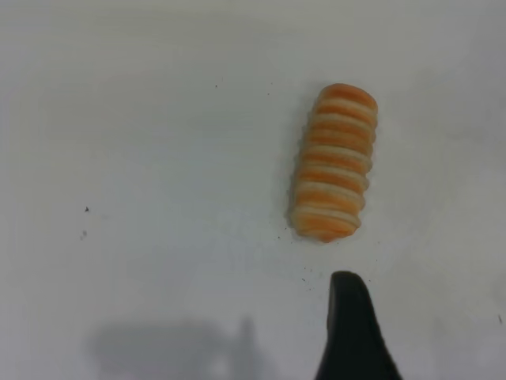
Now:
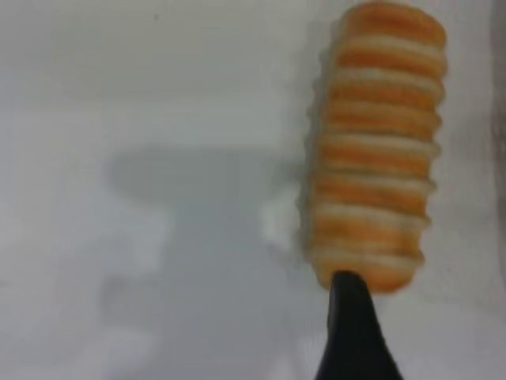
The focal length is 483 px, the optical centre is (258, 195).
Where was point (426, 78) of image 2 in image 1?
[364, 122]
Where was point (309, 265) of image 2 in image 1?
[292, 230]
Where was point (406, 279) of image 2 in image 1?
[350, 230]
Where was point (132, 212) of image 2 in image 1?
[188, 185]
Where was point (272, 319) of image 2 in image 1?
[266, 260]
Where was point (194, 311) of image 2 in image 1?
[218, 248]
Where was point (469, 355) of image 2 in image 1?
[393, 301]
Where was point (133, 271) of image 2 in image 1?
[184, 219]
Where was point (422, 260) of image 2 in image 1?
[359, 223]
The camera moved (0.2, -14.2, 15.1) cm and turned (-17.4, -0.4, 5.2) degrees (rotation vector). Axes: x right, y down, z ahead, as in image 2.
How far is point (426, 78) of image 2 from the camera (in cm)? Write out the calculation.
In image 1: (364, 122)
Lens distortion: small
Without the rotation = (364, 122) rotated by (17.4, 0.4, -5.2) degrees = (364, -52)
Shift in y = -52 - 78 = -130 px
Pixels from centre = -52 - 195 = -247 px
Depth = (focal length · move down - pixels from centre · move ahead) / shift = (483 · (-14.2) - (-247) · 15.1) / (-130) = (-6858.6 - (-3729.7)) / (-130) = -3128.9 / (-130) = 24.1 cm
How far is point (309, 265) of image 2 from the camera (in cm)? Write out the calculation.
In image 1: (292, 230)
Lens distortion: small
Without the rotation = (292, 230) rotated by (17.4, 0.4, -5.2) degrees = (293, 78)
Shift in y = 78 - 265 = -187 px
Pixels from centre = 78 - 195 = -117 px
Depth = (focal length · move down - pixels from centre · move ahead) / shift = (483 · (-14.2) - (-117) · 15.1) / (-187) = (-6858.6 - (-1766.7)) / (-187) = -5091.9 / (-187) = 27.2 cm
